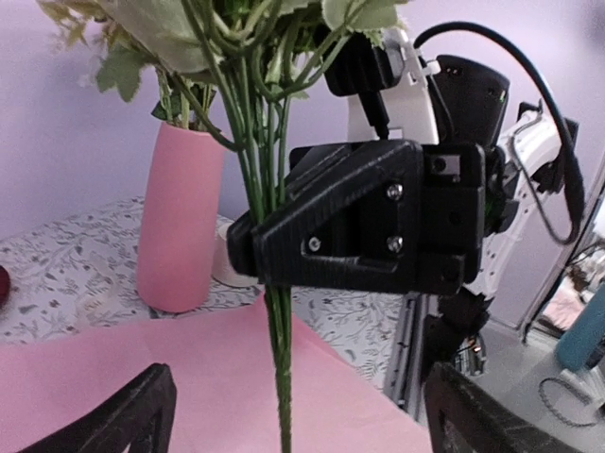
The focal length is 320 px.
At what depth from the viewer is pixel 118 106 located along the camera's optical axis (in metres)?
0.607

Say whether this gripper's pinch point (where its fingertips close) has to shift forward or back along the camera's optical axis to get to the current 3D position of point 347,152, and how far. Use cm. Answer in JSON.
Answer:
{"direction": "forward", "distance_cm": 4.1}

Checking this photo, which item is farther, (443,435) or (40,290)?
(40,290)

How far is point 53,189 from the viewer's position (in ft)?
1.724

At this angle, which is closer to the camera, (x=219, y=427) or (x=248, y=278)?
(x=219, y=427)

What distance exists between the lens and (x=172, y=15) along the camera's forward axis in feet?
0.206

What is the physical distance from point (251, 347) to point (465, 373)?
378mm

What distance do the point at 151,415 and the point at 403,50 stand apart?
17.3 cm

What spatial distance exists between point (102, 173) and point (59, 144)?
0.145 meters

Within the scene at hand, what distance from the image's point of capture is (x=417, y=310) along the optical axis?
65.0 centimetres

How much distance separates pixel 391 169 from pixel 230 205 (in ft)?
2.625

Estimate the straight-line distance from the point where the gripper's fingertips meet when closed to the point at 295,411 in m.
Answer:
0.319

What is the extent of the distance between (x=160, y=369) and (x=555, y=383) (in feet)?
2.514

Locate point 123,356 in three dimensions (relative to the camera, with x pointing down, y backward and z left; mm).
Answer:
(172, -346, 225)

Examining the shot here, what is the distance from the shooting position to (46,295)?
15.07 inches

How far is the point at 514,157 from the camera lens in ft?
0.878

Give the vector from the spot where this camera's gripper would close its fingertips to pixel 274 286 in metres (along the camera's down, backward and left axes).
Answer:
(-0.032, -0.006, 0.008)

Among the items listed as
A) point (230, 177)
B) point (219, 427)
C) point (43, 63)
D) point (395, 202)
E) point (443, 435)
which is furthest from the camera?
point (230, 177)

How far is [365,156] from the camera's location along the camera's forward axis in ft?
0.379

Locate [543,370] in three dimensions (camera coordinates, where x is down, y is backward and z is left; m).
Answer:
(0.325, -0.514, -0.534)

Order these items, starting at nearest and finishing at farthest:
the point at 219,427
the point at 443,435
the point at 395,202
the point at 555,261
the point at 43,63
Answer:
the point at 443,435 < the point at 395,202 < the point at 219,427 < the point at 43,63 < the point at 555,261

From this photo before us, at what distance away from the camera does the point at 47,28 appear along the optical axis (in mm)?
371

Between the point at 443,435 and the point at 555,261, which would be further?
the point at 555,261

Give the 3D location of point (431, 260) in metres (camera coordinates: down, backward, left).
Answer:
(0.017, -0.131, -0.057)

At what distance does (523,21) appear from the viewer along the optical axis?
1.571ft

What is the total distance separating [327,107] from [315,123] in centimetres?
4.9

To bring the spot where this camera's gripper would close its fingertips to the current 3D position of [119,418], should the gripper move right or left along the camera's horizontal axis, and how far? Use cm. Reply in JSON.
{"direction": "left", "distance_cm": 4.4}
